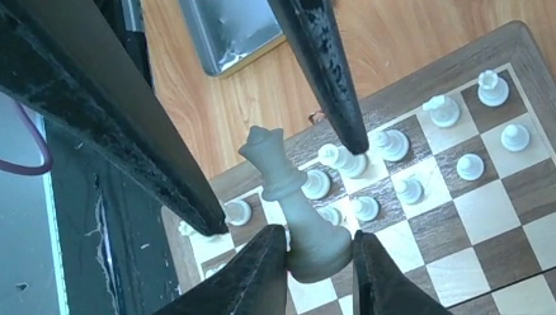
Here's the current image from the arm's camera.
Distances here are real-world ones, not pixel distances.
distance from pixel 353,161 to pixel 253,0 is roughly 17.1 centimeters
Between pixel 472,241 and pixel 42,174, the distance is 38.7 centimeters.
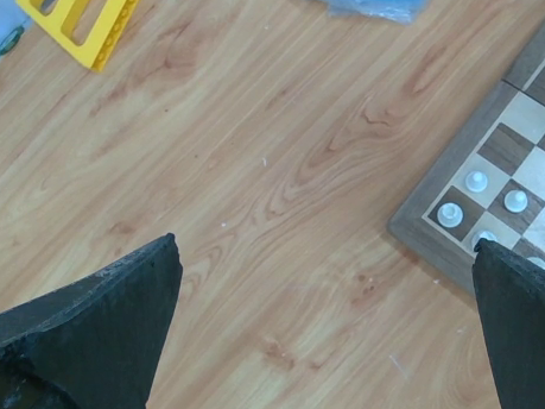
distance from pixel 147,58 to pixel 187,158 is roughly 11.1 centimeters
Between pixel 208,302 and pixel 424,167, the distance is 21.2 centimeters.
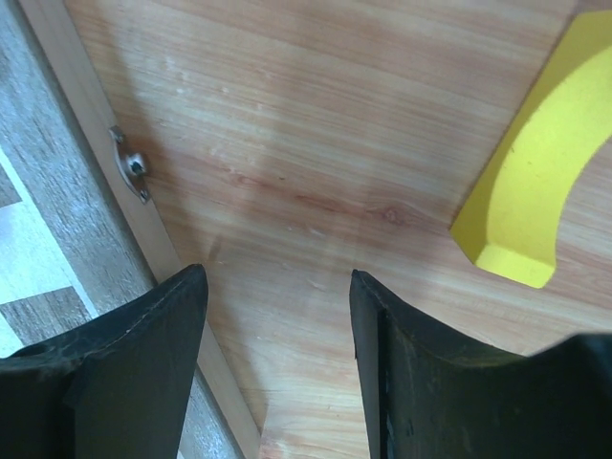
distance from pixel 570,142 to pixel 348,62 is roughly 7.1 centimeters
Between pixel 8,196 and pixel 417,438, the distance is 12.1 centimeters.
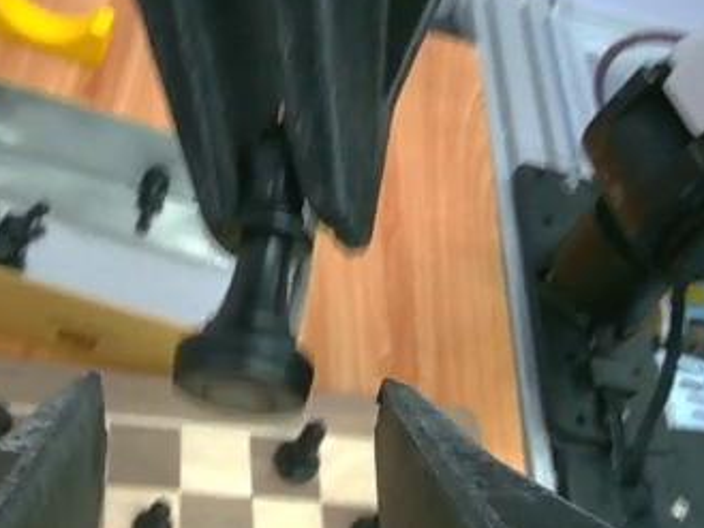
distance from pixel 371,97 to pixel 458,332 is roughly 38.2 centimeters
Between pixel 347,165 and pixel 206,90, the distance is 2.3 centimeters.
